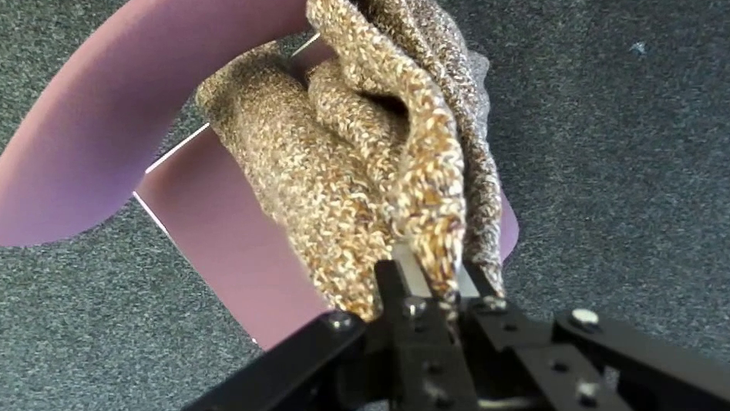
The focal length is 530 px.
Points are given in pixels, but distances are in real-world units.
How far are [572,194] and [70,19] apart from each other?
3.879 ft

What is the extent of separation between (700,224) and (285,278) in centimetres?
105.5

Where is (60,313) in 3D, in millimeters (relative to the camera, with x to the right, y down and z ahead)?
(-743, 264, 1225)

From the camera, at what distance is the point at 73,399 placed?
127.8 centimetres

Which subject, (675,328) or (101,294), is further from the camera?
(675,328)

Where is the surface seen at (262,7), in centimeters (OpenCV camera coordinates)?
(-9.2, -17.6, 46.7)

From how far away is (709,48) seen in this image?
1225mm

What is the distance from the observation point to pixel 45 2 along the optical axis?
3.511 feet

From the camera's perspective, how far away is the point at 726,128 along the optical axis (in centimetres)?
126.9

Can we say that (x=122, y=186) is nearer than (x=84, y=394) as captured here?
Yes

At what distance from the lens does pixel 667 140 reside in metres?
1.263

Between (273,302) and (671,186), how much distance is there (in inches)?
39.39

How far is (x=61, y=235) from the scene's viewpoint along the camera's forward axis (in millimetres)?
528

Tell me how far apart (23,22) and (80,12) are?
0.410 feet

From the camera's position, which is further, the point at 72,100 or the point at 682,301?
the point at 682,301

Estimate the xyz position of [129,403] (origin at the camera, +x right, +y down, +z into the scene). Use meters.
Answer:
(-0.604, 0.508, 1.296)

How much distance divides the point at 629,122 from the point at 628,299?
0.432 m

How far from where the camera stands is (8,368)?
4.080 feet

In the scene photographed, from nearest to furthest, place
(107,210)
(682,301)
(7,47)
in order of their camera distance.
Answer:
(107,210) < (7,47) < (682,301)

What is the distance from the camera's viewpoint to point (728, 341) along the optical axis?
4.589ft

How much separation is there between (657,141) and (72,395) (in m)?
1.536

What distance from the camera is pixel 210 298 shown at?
125.3cm

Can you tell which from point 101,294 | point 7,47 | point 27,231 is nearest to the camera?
point 27,231
